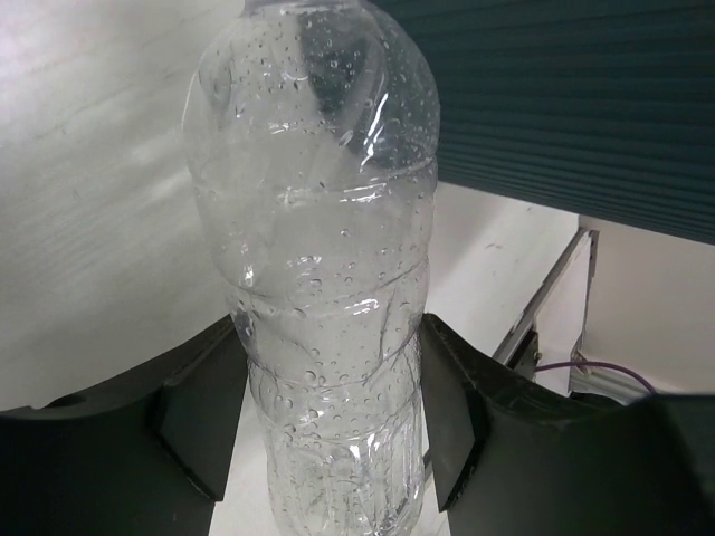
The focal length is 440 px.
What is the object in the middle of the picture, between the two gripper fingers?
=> A clear plastic bottle
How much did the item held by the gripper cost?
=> I can't tell its price from the photo.
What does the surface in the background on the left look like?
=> Smooth, pale whitish-grey surface
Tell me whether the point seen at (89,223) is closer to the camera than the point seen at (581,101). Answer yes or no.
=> no
